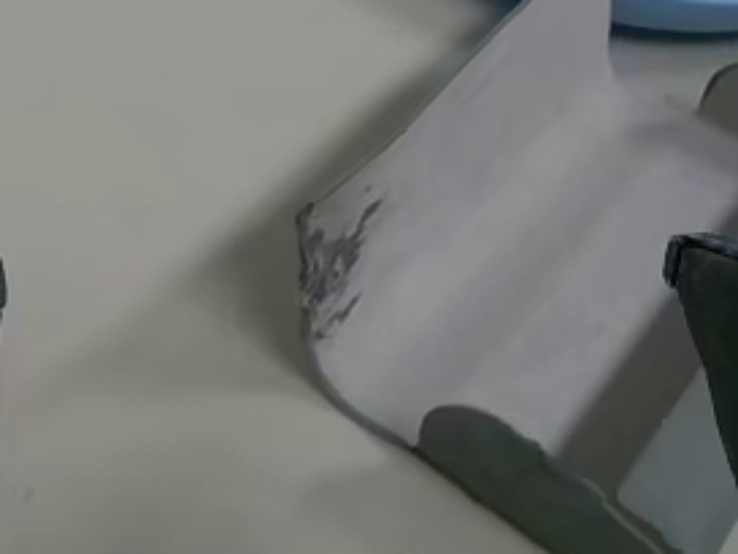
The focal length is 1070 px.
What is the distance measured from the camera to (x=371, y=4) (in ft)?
1.12

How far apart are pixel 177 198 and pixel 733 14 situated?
0.586 feet

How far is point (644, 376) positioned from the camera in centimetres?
25.4

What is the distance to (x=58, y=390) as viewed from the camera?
0.733 ft

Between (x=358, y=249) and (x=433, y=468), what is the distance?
0.05 m

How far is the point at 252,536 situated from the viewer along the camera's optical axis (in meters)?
0.21

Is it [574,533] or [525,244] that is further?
[525,244]

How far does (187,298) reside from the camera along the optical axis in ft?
0.81

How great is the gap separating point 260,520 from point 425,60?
0.16m

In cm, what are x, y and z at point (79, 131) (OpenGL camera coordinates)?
(-7.8, 3.9, -27.9)

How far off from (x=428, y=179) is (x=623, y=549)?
89 millimetres

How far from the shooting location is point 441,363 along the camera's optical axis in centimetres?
24.4

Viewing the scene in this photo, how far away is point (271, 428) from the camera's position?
227 mm

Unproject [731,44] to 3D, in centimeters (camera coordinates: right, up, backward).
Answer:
(11.3, 7.3, -34.5)

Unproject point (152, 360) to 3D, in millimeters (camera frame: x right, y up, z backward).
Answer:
(-48, -18, -234)

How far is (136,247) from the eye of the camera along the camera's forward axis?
25.5cm

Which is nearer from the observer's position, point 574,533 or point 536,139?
point 574,533

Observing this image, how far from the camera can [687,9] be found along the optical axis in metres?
0.33

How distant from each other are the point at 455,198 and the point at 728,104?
0.10 meters

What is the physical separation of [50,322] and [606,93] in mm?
170
